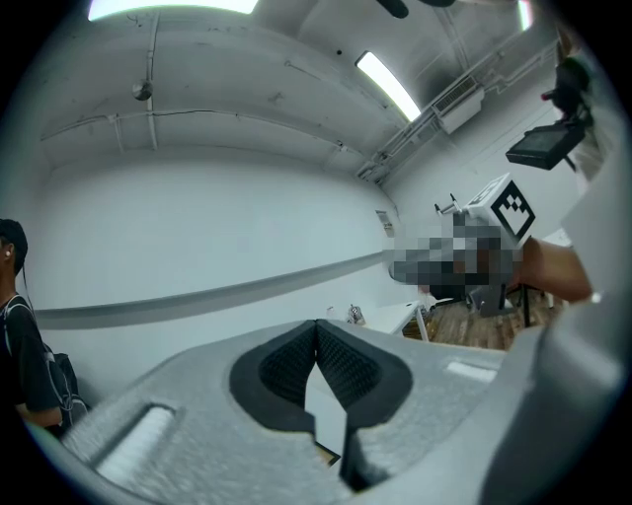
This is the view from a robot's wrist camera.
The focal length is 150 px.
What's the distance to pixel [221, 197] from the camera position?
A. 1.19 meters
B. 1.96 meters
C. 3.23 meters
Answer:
A
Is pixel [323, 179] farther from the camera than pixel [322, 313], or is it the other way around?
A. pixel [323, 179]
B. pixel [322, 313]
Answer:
A
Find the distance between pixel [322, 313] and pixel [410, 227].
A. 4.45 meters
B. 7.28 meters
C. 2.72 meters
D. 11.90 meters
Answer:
C
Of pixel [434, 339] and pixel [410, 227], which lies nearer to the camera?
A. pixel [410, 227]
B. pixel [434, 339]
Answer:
B
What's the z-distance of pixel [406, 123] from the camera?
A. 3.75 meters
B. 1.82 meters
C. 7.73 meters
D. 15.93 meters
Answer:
B
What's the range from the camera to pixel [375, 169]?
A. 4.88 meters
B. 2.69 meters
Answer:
B
